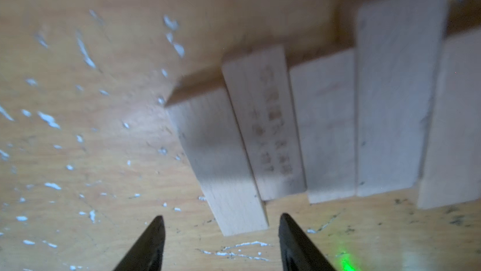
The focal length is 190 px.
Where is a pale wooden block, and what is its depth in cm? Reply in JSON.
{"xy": [200, 113], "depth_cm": 8.3}
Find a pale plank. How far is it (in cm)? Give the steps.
Location: (398, 22)
Opposite edges: (357, 87), (433, 87)
Size in pixels = 433 − 357 = 76 px
Physical size ≈ 2.9 cm
Depth = focal length × physical size ÷ size in pixels = 190 × 2.9 ÷ 76 = 7.2 cm
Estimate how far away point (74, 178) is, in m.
0.12
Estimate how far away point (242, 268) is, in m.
0.16
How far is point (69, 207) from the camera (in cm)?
13.4
